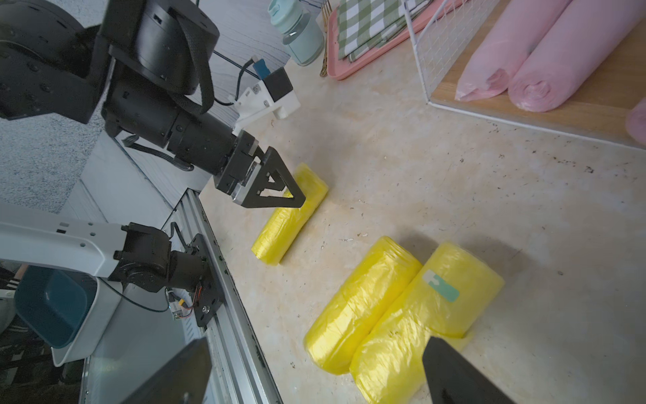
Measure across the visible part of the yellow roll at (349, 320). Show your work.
True size ~ 13.1 cm
Edge pixels: (318, 365), (401, 247)
Size in pixels = sqrt((401 - 318)**2 + (365 - 247)**2) = 144 px
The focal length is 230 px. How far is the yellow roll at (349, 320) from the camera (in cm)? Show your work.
Depth = focal length * true size / size in pixels = 230 * 13.1 / 144 = 20.9 cm
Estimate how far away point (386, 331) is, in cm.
18.9
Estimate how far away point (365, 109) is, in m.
0.352
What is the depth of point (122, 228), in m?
0.348
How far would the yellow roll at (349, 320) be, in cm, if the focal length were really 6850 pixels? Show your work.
Depth = focal length * true size / size in pixels = 6850 * 13.1 / 144 = 623.2 cm
